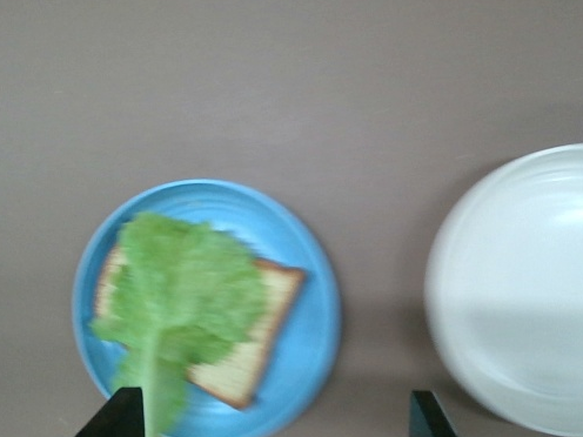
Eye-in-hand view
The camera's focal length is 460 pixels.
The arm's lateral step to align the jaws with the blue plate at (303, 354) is 7 millimetres right.
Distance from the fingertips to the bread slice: 170 millimetres.
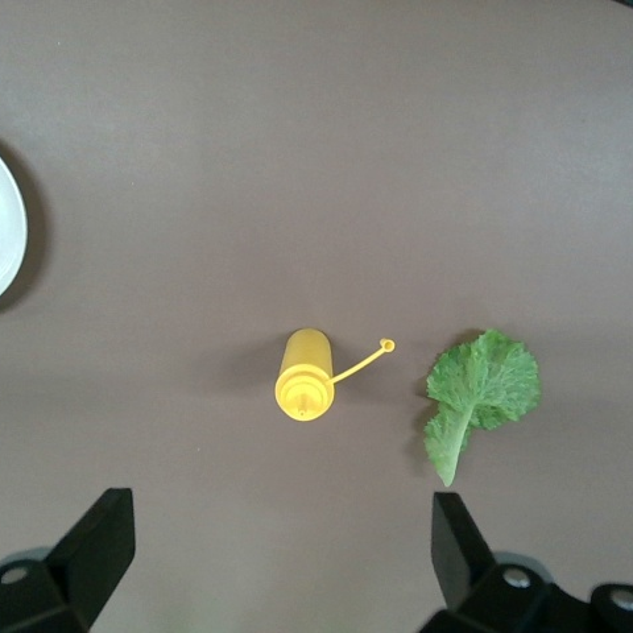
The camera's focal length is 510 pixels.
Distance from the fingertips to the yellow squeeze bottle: 234 millimetres.
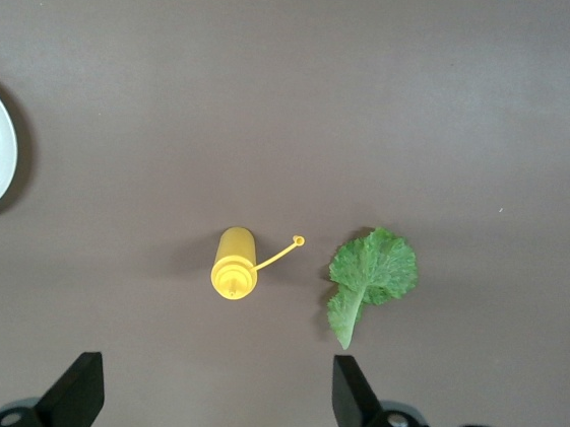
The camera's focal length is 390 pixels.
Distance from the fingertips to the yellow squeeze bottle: 228 millimetres.
